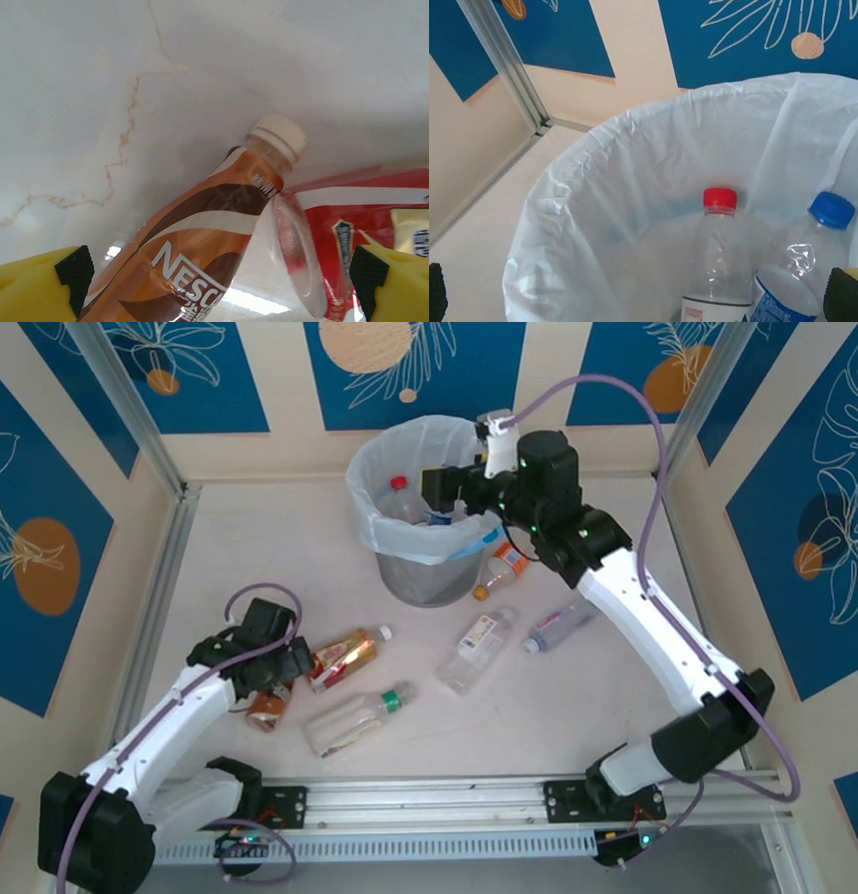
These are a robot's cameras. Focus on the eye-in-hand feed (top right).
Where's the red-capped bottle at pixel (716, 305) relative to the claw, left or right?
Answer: right
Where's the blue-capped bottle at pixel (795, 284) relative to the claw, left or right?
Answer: right
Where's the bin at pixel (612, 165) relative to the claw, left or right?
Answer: left
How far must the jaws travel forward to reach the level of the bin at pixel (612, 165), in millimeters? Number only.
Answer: 208
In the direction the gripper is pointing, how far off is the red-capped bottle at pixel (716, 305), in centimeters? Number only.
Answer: 16.2
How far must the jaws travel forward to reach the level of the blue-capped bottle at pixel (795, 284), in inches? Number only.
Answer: 6.6
